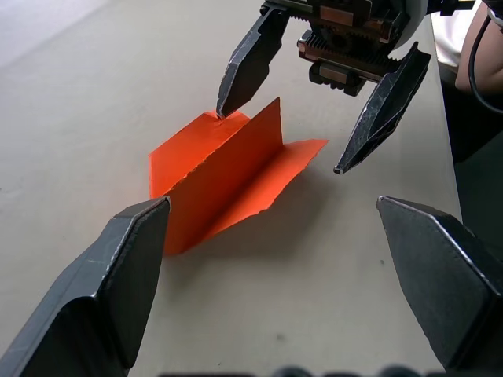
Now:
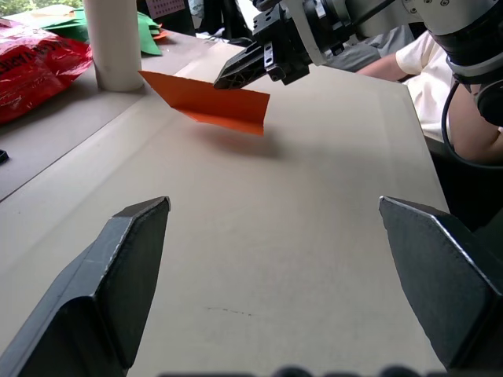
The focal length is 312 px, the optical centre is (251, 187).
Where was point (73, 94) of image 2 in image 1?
out of view
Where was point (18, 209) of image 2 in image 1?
out of view
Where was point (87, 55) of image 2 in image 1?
out of view
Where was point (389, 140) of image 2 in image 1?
hidden
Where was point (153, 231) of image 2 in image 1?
on the gripper
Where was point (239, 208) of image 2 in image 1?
hidden
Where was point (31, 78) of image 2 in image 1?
out of view
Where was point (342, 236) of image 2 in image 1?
[331, 113]
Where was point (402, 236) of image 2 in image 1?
on the gripper
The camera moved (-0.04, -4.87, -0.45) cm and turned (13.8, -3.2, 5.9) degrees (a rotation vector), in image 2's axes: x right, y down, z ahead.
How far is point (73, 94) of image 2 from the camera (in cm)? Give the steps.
In image 1: out of view, so can't triangulate
Depth ≈ 41.4 cm
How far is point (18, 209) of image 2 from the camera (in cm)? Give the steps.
In image 1: out of view, so can't triangulate
Depth ≈ 25.6 cm
